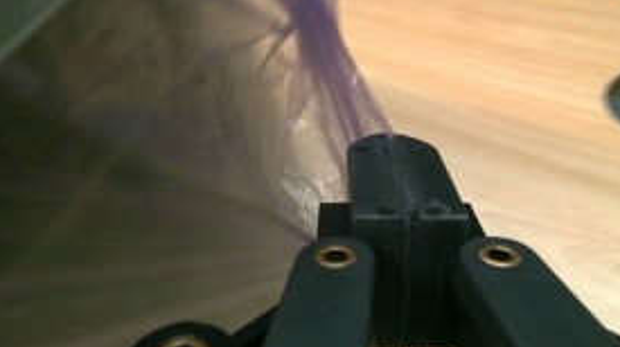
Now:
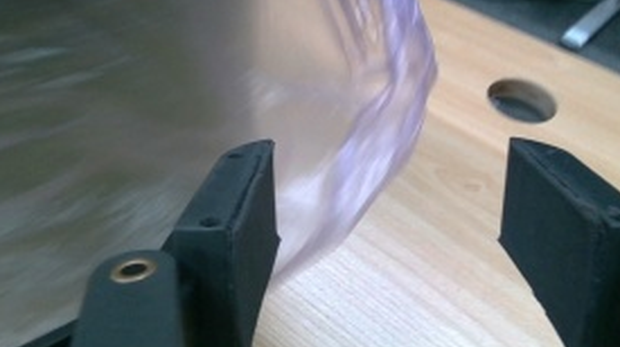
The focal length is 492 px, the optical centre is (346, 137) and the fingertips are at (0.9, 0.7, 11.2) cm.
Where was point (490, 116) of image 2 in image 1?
[618, 136]
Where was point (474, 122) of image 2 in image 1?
[599, 155]
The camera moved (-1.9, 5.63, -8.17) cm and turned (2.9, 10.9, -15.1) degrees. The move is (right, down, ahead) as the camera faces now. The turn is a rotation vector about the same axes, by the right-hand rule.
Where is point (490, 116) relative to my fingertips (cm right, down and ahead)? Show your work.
Match in image 1: (618, 136)
Lens distortion: small
Corrected for the turn = (618, 136) rotated by (-2.9, -10.9, 15.1) degrees = (497, 214)
Disparity in y = 214 - 116 = 98 px
Pixels from centre = 214 - 137 = 77 px
Depth = (focal length × move down - pixels from centre × move ahead) / disparity = (492 × 5.63 - 77 × (-8.17)) / 98 = (2769.96 - (-629.09)) / 98 = 3399.05 / 98 = 34.7 cm
Right of the camera = (x - centre x) × depth / focal length = (490 - 346) × 34.7 / 492 = 10.2 cm
Down from the camera = (y - centre y) × depth / focal length = (116 - 137) × 34.7 / 492 = -1.5 cm
Offset = (right, down, depth) - fingertips = (10.2, -1.5, 34.7) - (0.9, 0.7, 11.2) = (9.3, -2.2, 23.5) cm
Between the fingers? no
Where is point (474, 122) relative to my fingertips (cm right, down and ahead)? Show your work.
Match in image 1: (599, 155)
Lens distortion: small
Corrected for the turn = (599, 155) rotated by (-2.9, -10.9, 15.1) degrees = (477, 227)
Disparity in y = 227 - 122 = 105 px
Pixels from centre = 227 - 137 = 90 px
Depth = (focal length × move down - pixels from centre × move ahead) / disparity = (492 × 5.63 - 90 × (-8.17)) / 105 = (2769.96 - (-735.3)) / 105 = 3505.26 / 105 = 33.4 cm
Right of the camera = (x - centre x) × depth / focal length = (474 - 346) × 33.4 / 492 = 8.7 cm
Down from the camera = (y - centre y) × depth / focal length = (122 - 137) × 33.4 / 492 = -1.0 cm
Offset = (right, down, depth) - fingertips = (8.7, -1.0, 33.4) - (0.9, 0.7, 11.2) = (7.8, -1.7, 22.2) cm
Between the fingers? no
